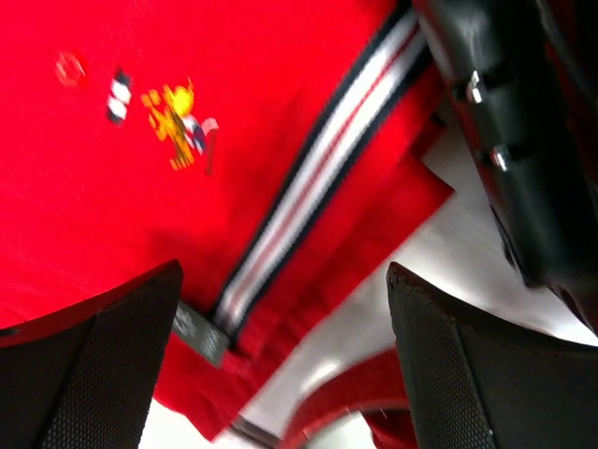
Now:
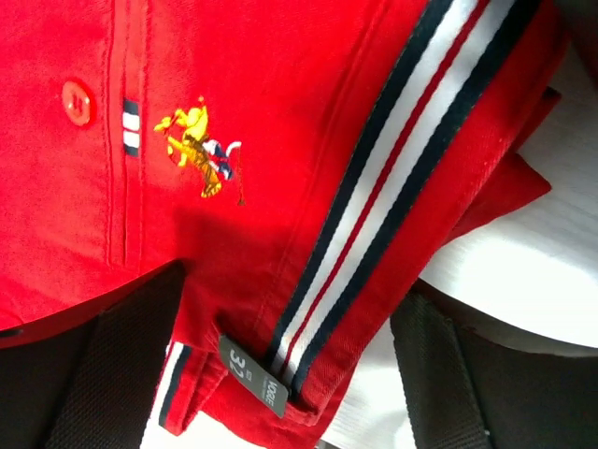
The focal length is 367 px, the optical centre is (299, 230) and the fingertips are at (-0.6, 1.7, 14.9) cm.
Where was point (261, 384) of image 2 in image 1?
[202, 337]
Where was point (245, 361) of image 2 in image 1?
[190, 317]
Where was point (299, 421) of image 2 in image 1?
[233, 370]
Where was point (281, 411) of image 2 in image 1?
[219, 360]
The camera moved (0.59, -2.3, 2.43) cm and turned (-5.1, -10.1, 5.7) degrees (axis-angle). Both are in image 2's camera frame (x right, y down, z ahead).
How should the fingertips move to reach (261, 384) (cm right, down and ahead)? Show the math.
Match in image 1: (202, 337)
Lens distortion: small
With the camera's turn undone = (202, 337) rotated by (5.1, 10.1, -5.7) degrees = (279, 305)
Shift in y = 305 - 384 = -79 px
Pixels from centre = 305 - 230 = 75 px
Depth = (focal length · move down - pixels from centre · move ahead) / shift = (367 · (-2.3) - 75 · 2.43) / (-79) = (-844.1 - 182.25) / (-79) = -1026.35 / (-79) = 13.0 cm
Right of the camera = (x - centre x) · depth / focal length = (261 - 299) · 13.0 / 367 = -1.3 cm
Down from the camera = (y - centre y) · depth / focal length = (384 - 230) · 13.0 / 367 = 5.5 cm
From the fingertips = (right, down, depth) - fingertips = (-1.3, 5.5, 13.0) - (-0.6, 1.7, 14.9) = (-0.7, 3.8, -1.9) cm
Between the fingers? maybe
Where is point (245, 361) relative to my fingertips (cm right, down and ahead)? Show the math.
Match in image 1: (190, 317)
Lens distortion: small
With the camera's turn undone = (190, 317) rotated by (5.1, 10.1, -5.7) degrees = (266, 287)
Shift in y = 287 - 361 = -74 px
Pixels from centre = 287 - 230 = 57 px
Depth = (focal length · move down - pixels from centre · move ahead) / shift = (367 · (-2.3) - 57 · 2.43) / (-74) = (-844.1 - 138.51) / (-74) = -982.61 / (-74) = 13.3 cm
Right of the camera = (x - centre x) · depth / focal length = (245 - 299) · 13.3 / 367 = -2.0 cm
Down from the camera = (y - centre y) · depth / focal length = (361 - 230) · 13.3 / 367 = 4.7 cm
From the fingertips = (right, down, depth) - fingertips = (-2.0, 4.7, 13.3) - (-0.6, 1.7, 14.9) = (-1.4, 3.0, -1.6) cm
Between the fingers? maybe
